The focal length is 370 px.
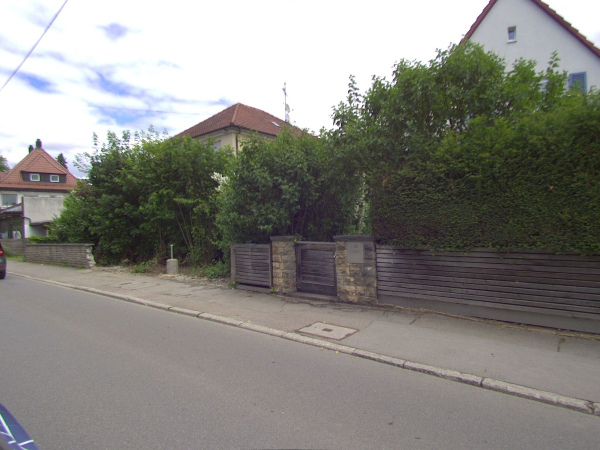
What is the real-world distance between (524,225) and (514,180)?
24.7 inches

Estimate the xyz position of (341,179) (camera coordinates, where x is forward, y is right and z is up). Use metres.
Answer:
(7.67, 0.84, 0.90)

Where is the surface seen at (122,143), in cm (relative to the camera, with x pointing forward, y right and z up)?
(1610, -771, 343)

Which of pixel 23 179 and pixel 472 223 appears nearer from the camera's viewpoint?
pixel 472 223

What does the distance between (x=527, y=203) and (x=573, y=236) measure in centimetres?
66

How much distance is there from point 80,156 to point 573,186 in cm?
1719

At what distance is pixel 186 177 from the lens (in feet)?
45.6

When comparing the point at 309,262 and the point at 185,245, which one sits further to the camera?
the point at 185,245

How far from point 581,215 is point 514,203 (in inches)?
29.7

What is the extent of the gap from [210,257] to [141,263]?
106 inches

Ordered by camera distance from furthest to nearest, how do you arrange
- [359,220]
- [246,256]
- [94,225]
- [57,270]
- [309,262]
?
[94,225]
[57,270]
[359,220]
[246,256]
[309,262]

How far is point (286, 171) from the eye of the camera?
8370 millimetres

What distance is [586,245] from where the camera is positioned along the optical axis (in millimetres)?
4801

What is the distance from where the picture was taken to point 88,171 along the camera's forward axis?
15787mm

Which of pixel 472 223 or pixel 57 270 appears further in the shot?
pixel 57 270

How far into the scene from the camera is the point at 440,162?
19.8 ft

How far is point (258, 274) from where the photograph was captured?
851 centimetres

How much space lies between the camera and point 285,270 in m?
8.06

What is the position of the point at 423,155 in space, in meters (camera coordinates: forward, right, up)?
(6.23, 2.03, 1.12)

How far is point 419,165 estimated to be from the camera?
630cm

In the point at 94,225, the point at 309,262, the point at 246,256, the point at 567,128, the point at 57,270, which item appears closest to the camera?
the point at 567,128

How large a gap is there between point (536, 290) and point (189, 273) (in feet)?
33.5

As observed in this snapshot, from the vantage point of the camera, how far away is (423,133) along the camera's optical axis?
21.5ft
